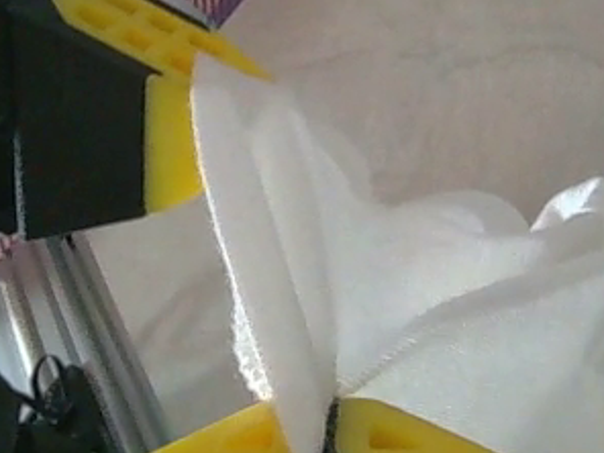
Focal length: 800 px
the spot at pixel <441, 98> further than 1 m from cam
nope
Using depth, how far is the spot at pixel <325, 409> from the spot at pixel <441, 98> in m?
around 0.443 m
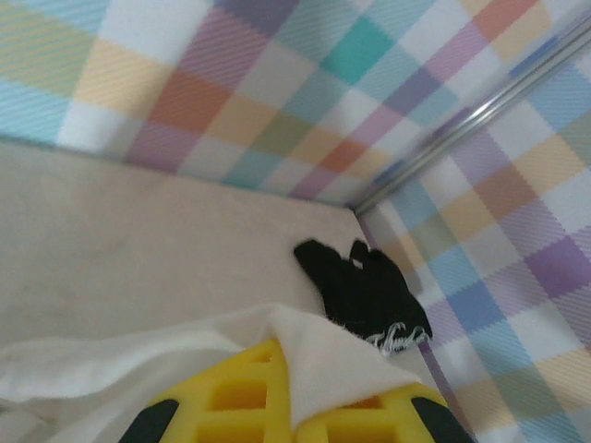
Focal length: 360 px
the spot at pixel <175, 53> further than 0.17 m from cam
yep
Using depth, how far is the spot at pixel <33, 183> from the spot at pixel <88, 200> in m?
around 0.059 m
